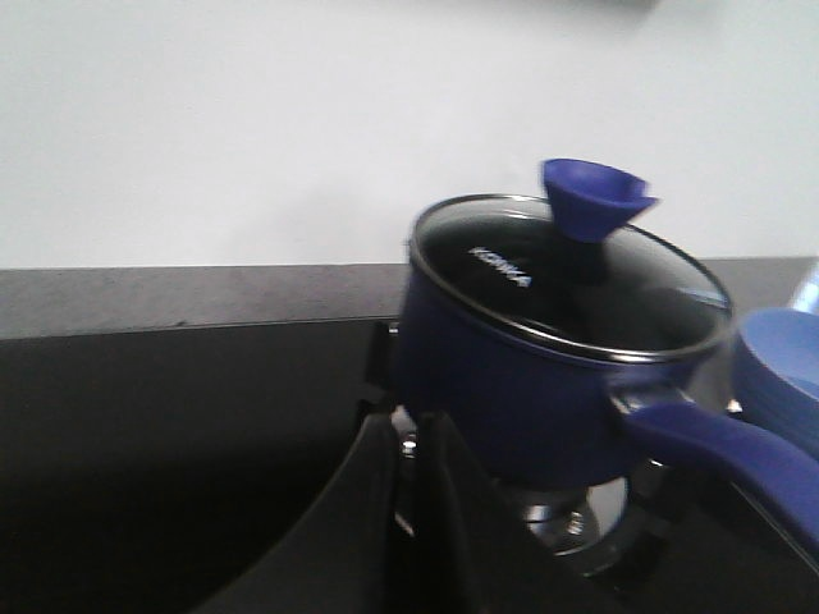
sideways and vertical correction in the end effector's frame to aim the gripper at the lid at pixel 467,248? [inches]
right by 1.2 inches, down by 0.9 inches
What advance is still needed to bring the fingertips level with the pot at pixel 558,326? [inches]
approximately 5.6 inches
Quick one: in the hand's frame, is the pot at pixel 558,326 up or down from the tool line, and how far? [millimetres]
down by 38 millimetres
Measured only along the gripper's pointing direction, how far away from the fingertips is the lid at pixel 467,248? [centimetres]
approximately 20.0 centimetres
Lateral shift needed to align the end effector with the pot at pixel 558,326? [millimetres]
right by 64 millimetres
